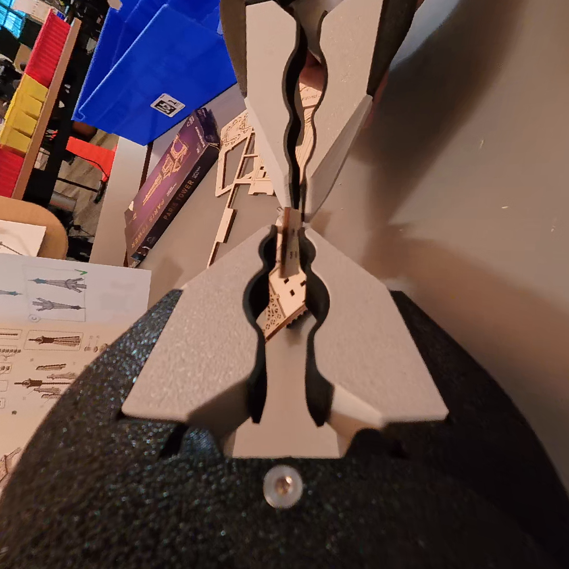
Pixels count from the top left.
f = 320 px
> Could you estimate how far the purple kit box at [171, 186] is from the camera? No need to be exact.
0.37 metres
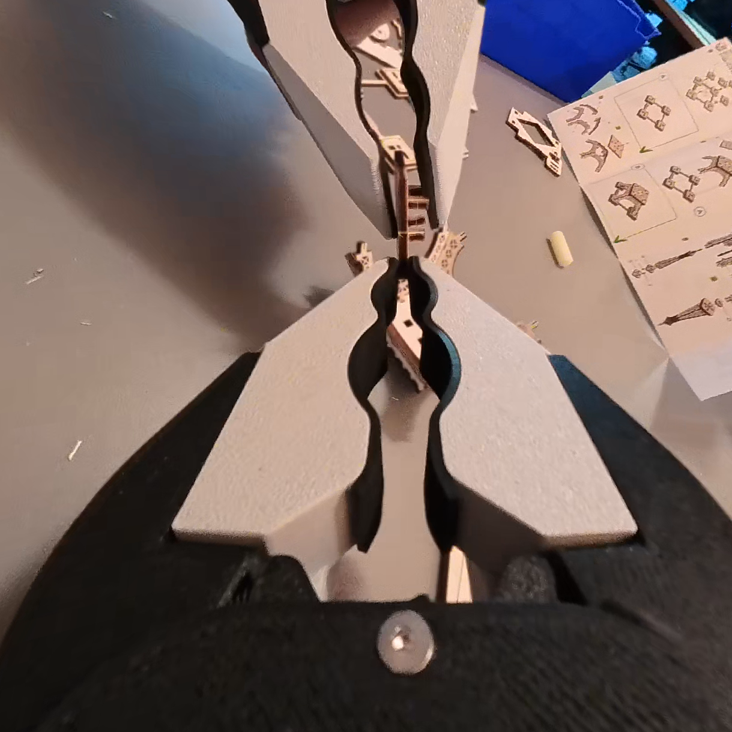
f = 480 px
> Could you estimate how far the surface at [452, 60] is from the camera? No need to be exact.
0.13 metres
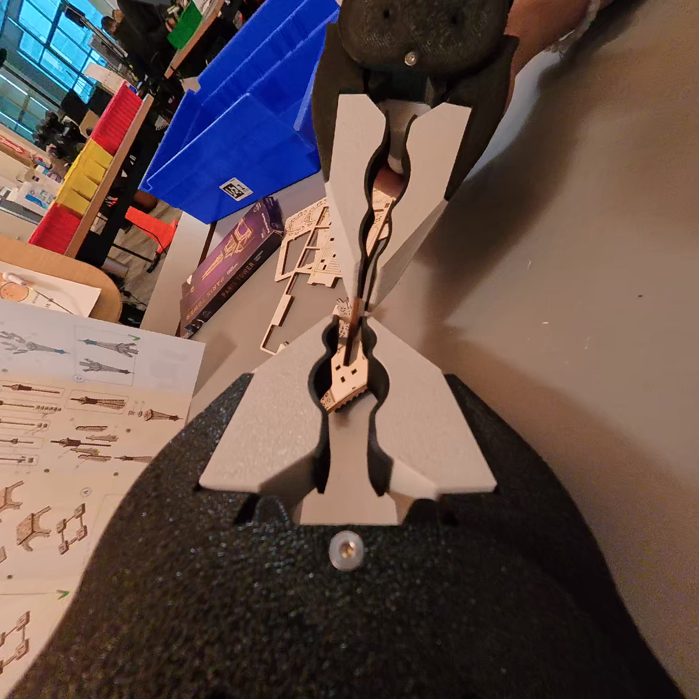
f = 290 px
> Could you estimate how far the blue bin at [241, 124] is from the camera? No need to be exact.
0.30 metres
